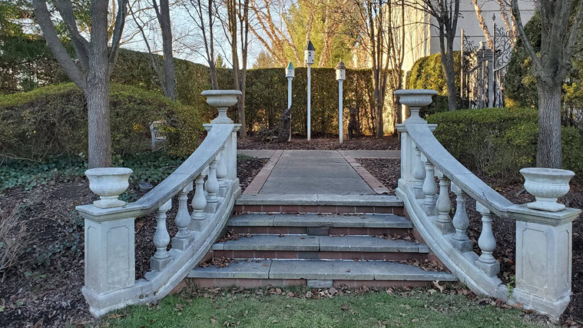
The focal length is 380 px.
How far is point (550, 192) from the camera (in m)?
2.564
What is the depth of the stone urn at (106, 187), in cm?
268.9
